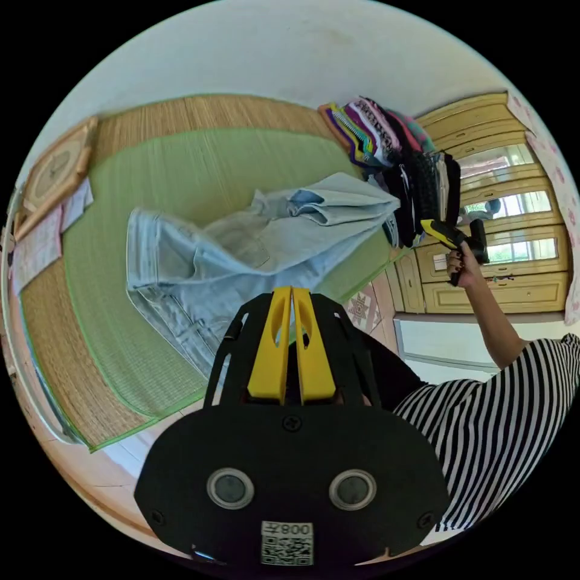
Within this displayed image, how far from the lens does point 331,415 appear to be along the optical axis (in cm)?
4.9

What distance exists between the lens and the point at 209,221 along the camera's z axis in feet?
1.104

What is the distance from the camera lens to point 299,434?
4.4 centimetres

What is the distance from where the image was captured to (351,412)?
0.049m

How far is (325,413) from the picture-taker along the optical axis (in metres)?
0.049

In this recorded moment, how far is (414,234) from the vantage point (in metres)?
0.739

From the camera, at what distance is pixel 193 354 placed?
0.292 m

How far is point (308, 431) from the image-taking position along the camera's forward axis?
44mm

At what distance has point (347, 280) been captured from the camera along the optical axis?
547mm
